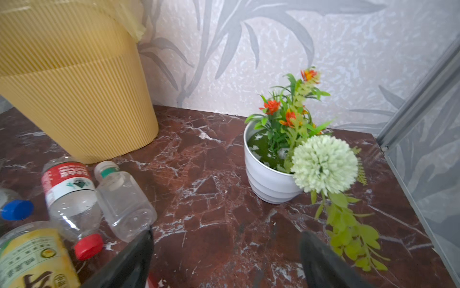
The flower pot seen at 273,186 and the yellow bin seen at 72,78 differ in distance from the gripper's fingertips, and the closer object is the flower pot.
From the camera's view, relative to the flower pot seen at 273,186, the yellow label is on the left.
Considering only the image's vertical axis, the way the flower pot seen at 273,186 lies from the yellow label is up.
